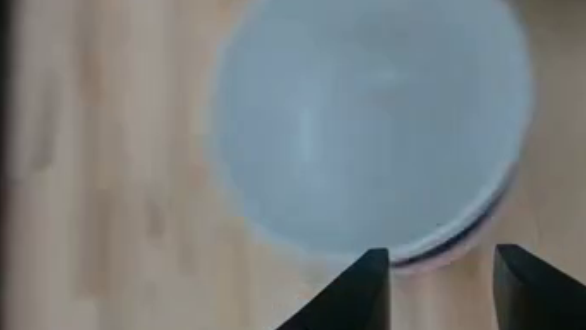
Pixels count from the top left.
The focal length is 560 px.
**If I'm looking through this camera, how far away is the point at (334, 83)?
A. 10.7 cm B. 28.2 cm C. 45.8 cm D. 17.4 cm**
B

**From where the camera is, is the point at (272, 83) the more distant one compared to the point at (195, 207)?
A. No B. Yes**
A

**Which sits in front relative to the camera, the point at (36, 23) or the point at (152, 282)?
A. the point at (36, 23) B. the point at (152, 282)**
B

**Please compare the point at (370, 61) and the point at (155, 150) and say which is nearer to the camera.
A. the point at (370, 61) B. the point at (155, 150)**
A

**If you stretched a string from the point at (36, 23) straight to the point at (195, 207), how long would it be?
A. 25.4 cm B. 13.0 cm C. 98.0 cm D. 49.9 cm**
A

